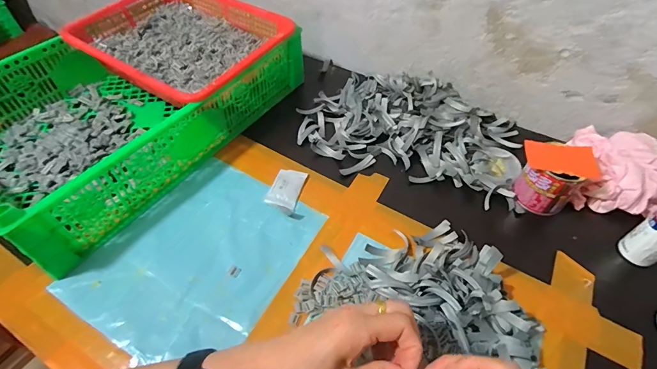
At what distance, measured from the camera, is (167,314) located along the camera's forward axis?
38.1 centimetres

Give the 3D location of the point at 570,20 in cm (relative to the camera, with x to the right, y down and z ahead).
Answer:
(30.8, -20.9, 46.3)

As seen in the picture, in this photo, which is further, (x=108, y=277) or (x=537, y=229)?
(x=537, y=229)

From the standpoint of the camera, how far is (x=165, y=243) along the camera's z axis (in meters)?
0.427

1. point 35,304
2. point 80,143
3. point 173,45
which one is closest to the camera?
point 35,304

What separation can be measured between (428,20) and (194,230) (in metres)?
0.452

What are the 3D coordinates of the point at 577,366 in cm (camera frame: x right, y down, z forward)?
(24.7, 18.0, 36.0)

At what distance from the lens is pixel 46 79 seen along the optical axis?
1.808ft

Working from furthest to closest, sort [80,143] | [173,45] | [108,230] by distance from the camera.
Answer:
[173,45], [80,143], [108,230]

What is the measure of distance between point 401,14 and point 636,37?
30.3cm

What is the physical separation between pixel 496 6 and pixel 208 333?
1.778ft

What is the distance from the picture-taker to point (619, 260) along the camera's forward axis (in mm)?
459

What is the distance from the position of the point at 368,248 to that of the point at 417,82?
289 millimetres

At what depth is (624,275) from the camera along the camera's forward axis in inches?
18.18

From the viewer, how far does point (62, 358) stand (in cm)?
35.1

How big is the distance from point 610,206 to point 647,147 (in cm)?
10.0

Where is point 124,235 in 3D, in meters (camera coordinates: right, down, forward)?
(-0.249, 0.063, 0.443)

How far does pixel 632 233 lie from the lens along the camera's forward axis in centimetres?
42.6

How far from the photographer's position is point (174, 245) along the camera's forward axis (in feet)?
1.397

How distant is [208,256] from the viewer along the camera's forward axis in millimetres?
419

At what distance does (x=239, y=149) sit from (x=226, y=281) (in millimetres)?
212

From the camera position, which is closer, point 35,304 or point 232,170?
point 35,304
